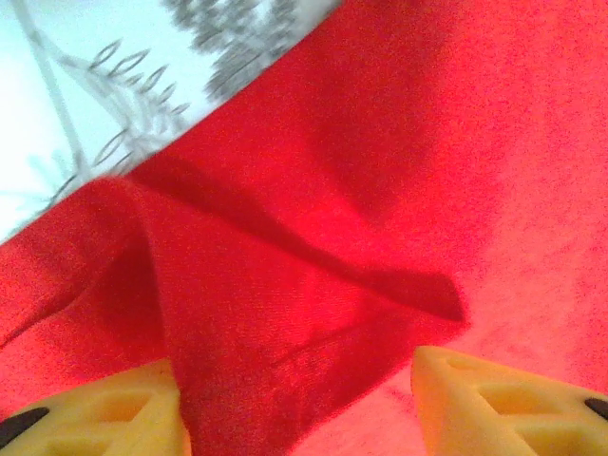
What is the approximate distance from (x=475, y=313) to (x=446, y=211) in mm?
52

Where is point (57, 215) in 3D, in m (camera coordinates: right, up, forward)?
(-0.057, 0.003, 0.083)

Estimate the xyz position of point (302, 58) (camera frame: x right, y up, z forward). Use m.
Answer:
(-0.001, 0.045, 0.098)

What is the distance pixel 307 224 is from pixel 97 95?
62mm

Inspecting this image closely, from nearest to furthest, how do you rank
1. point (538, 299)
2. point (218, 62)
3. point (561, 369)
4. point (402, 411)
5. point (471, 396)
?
point (471, 396)
point (218, 62)
point (402, 411)
point (538, 299)
point (561, 369)

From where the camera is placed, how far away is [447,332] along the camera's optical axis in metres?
0.150

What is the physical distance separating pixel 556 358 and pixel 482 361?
15.2 centimetres

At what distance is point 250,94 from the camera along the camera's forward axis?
0.095 metres

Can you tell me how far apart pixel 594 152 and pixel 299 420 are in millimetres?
167

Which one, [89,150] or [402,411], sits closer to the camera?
[89,150]

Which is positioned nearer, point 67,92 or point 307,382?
point 67,92

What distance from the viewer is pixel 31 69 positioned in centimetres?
7.6

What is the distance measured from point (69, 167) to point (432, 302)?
126 mm

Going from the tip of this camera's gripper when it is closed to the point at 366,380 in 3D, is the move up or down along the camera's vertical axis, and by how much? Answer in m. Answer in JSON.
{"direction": "down", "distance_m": 0.020}

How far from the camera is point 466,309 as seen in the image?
15.1 cm

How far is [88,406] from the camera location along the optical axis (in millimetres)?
66

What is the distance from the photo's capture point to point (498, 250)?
0.152m

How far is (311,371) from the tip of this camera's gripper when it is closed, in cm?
3.1

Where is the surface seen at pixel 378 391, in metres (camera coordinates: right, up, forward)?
(0.027, -0.062, 0.139)

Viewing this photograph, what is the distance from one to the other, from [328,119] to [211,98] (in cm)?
3.3

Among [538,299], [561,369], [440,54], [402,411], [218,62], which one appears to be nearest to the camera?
[218,62]

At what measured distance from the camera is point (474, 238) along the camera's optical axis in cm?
14.3

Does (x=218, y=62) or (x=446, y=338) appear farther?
(x=446, y=338)

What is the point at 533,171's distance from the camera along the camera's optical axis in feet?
0.487

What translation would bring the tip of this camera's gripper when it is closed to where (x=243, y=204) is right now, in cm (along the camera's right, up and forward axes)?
(-1.9, 4.1, 0.8)

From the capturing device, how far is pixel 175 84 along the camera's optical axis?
88 millimetres

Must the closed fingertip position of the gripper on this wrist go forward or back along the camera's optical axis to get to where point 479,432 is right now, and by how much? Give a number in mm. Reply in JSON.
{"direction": "back", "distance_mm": 34}
